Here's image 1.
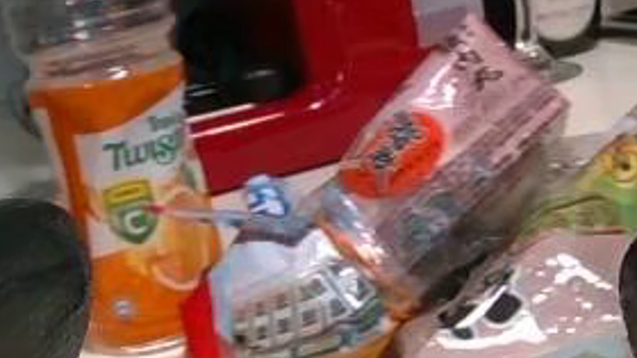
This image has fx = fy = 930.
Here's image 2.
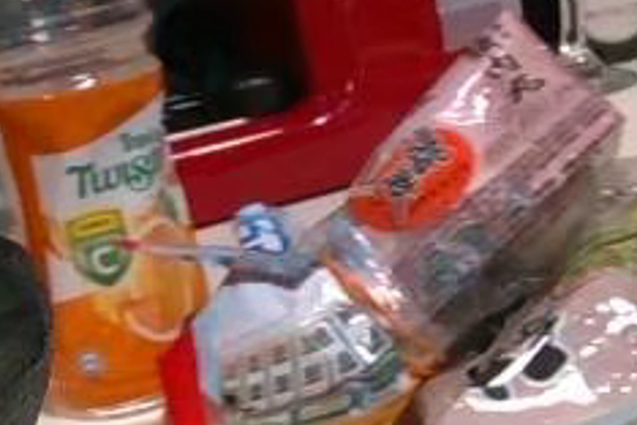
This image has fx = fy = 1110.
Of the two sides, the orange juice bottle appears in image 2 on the left.
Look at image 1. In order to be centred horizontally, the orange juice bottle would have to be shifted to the right.
